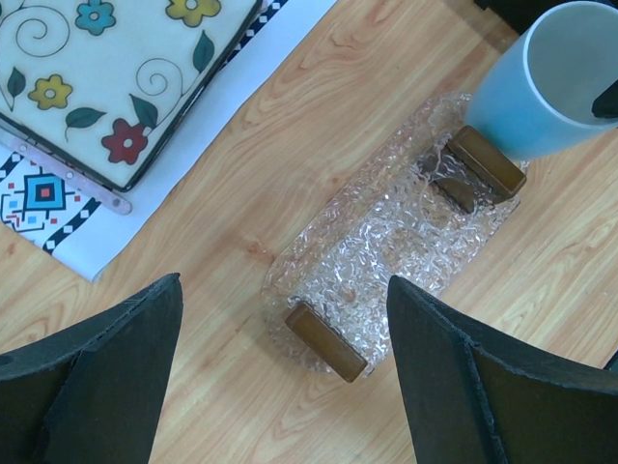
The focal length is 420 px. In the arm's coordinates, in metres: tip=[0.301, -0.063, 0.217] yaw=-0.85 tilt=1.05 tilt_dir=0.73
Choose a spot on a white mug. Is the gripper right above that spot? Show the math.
White mug: at (582, 43)
Going straight down, the gripper lands at: (286, 294)
Error right in the image ≈ 0.193 m
Error up in the image ≈ 0.165 m
Image right, in the arm's axes = (cos(yaw), sin(yaw)) = (cos(-0.85), sin(-0.85)) = (0.660, -0.751)
Image up, in the arm's axes = (-sin(yaw), cos(yaw)) = (0.751, 0.660)
Move = error right * image right + error up * image up = 0.193 * (0.660, -0.751) + 0.165 * (0.751, 0.660) = (0.251, -0.036) m
Target = tip + move = (0.301, -0.063) + (0.251, -0.036) = (0.552, -0.099) m
Distance to move = sqrt(0.251^2 + (-0.036)^2) = 0.254 m
Lined up (within 0.02 m)? 0.254 >= 0.02, so no
